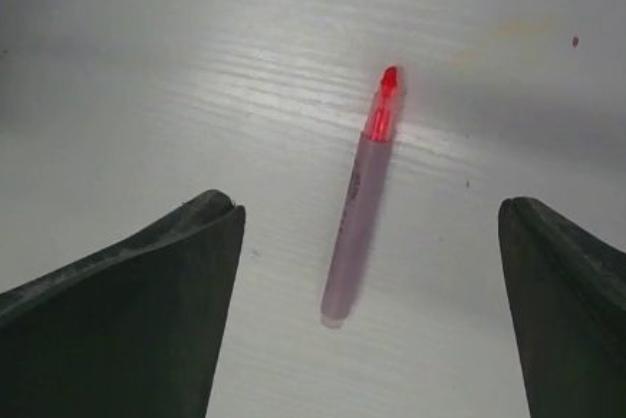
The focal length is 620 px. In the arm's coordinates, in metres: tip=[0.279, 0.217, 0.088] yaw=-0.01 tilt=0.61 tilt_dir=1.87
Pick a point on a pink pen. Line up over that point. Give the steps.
Pink pen: at (368, 173)
Where the gripper would land: (414, 119)
Error right in the image ≈ -0.016 m
Error up in the image ≈ -0.021 m
Image right, in the arm's axes = (cos(yaw), sin(yaw)) = (cos(-0.01), sin(-0.01)) = (1.000, -0.010)
Image up, in the arm's axes = (-sin(yaw), cos(yaw)) = (0.010, 1.000)
Move = error right · image right + error up · image up = -0.016 · (1.000, -0.010) + (-0.021) · (0.010, 1.000) = (-0.016, -0.021) m
Target = tip + move = (0.279, 0.217) + (-0.016, -0.021) = (0.263, 0.196) m
Distance to move = √((-0.016)² + (-0.021)²) = 0.026 m
Lined up already (within 0.02 m)? 0.026 ≥ 0.02, so no
